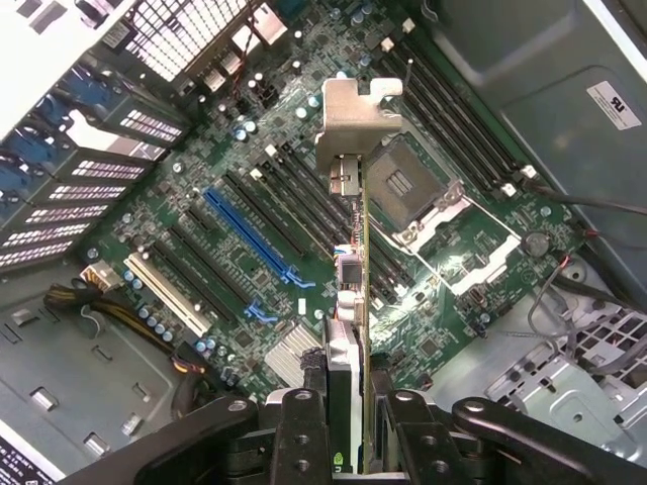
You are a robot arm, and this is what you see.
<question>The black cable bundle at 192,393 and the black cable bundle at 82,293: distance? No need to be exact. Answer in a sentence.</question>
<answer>It comes to 4 inches.</answer>
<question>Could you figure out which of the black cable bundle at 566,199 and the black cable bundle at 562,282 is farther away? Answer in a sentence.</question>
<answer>My answer is the black cable bundle at 562,282.</answer>
